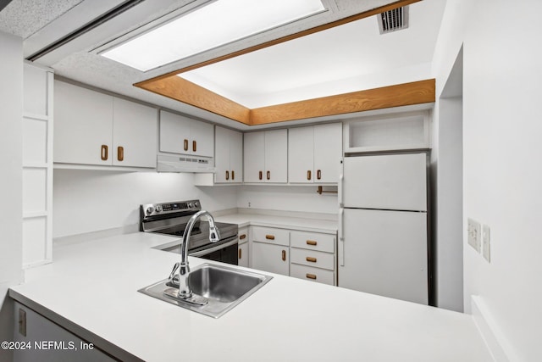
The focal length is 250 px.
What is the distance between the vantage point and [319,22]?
1.19 meters

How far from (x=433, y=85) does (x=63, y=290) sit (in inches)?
116

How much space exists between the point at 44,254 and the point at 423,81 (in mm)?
3160

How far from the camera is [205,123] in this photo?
3.03 m

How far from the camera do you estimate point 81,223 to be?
6.89 ft

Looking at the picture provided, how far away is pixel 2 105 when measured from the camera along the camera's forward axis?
48.1 inches

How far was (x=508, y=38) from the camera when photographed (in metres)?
0.63

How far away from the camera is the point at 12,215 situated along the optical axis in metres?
1.26

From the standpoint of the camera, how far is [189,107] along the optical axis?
2461 millimetres

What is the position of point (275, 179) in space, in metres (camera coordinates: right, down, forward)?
(0.06, -0.02, 3.38)

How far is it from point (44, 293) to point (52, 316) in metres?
0.21

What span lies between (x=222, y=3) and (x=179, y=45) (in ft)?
1.39

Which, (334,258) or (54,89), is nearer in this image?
(54,89)

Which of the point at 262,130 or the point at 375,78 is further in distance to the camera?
the point at 262,130

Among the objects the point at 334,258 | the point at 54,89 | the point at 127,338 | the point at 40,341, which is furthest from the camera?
the point at 334,258

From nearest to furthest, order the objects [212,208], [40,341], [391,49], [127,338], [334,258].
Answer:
[127,338] → [40,341] → [391,49] → [334,258] → [212,208]

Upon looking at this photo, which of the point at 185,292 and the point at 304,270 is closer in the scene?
the point at 185,292

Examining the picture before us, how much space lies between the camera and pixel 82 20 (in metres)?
1.16

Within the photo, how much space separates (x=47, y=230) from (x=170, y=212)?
1.26m

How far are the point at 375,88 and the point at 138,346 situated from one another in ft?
8.83

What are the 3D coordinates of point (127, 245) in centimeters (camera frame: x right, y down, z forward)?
(-115, 52, 201)

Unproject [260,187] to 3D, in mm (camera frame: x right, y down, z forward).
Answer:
(-161, 103, 3816)

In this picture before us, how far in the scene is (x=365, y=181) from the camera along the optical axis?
2379mm
